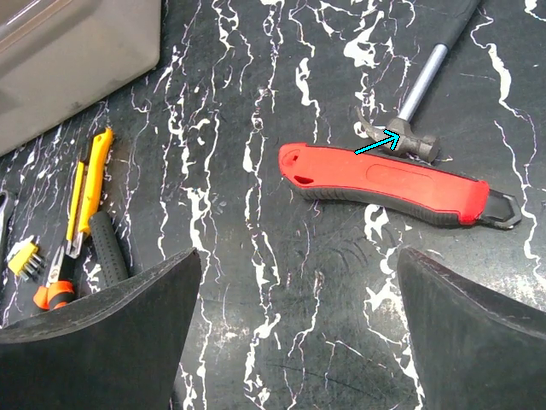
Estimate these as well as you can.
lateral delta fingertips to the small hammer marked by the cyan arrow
right by 7.2 cm
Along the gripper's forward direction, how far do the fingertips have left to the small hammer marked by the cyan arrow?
11.1 cm
